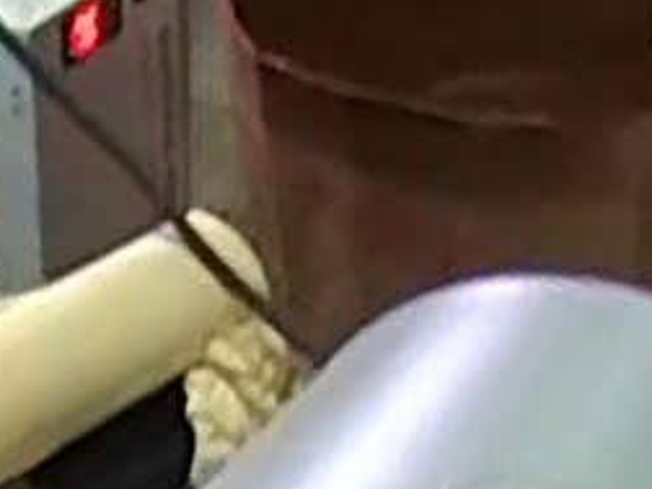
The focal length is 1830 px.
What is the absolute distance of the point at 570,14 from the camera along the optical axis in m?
1.729

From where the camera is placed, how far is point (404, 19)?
5.970 feet

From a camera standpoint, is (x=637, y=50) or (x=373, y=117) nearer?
(x=373, y=117)

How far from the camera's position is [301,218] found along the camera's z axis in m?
1.331

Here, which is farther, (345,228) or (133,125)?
(133,125)

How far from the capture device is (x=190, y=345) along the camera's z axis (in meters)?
0.660

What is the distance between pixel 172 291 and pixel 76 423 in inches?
2.44

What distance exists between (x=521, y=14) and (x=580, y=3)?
0.059 meters

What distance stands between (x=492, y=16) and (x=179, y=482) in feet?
3.843

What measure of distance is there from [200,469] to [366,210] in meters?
0.636

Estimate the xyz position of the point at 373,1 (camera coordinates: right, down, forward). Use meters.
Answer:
(0.047, -0.240, 1.811)

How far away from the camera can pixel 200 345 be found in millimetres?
665

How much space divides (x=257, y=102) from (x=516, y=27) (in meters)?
0.529

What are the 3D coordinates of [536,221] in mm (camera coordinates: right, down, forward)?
(132, -15, 1165)

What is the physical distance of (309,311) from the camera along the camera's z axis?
4.586ft

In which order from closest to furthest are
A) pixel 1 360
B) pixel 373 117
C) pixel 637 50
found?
pixel 1 360 → pixel 373 117 → pixel 637 50

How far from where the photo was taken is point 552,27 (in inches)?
68.95

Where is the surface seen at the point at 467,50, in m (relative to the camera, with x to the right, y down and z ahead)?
(0.140, -0.194, 1.842)

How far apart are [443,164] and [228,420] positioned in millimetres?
580

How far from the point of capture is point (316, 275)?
4.468 ft

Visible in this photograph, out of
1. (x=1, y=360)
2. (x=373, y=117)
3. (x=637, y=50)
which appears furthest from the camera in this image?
(x=637, y=50)

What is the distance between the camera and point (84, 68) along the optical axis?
71.67 inches
